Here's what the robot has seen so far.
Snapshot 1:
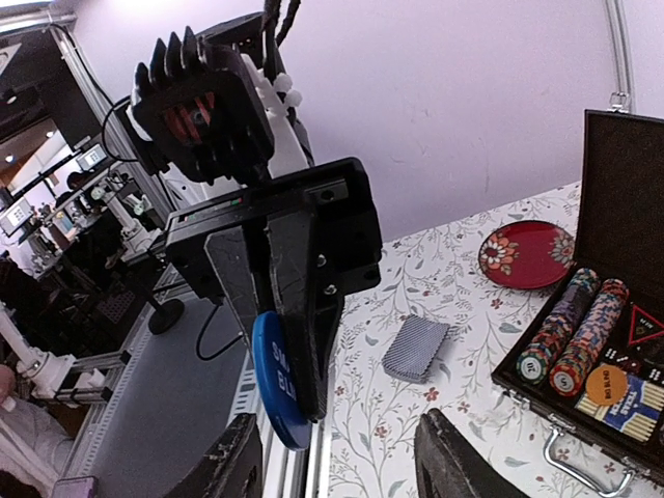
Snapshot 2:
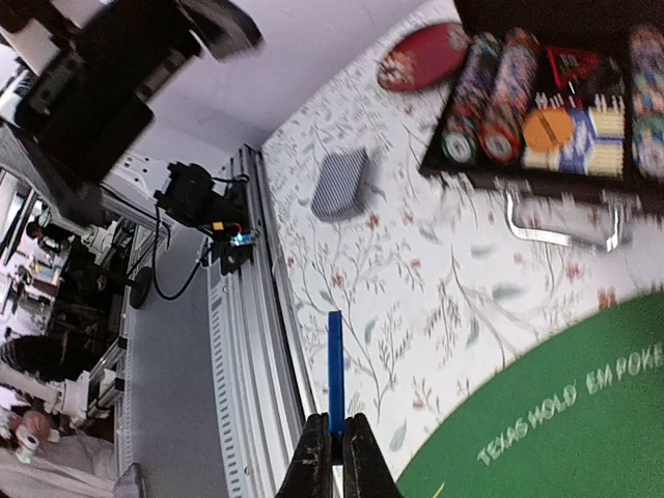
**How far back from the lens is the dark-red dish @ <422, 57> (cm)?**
45.4

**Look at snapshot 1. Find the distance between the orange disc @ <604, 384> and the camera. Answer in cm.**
27.3

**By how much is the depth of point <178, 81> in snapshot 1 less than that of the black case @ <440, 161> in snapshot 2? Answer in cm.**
24.0

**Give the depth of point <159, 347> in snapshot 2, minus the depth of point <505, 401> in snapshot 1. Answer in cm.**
27.3

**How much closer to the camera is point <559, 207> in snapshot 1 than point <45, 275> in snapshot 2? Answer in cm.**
210.8

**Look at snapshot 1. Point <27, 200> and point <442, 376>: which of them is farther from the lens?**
point <27, 200>

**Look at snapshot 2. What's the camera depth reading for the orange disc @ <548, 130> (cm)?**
26.0

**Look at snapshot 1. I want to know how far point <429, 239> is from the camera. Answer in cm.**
64.5

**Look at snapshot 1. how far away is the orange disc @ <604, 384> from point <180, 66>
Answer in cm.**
42.3

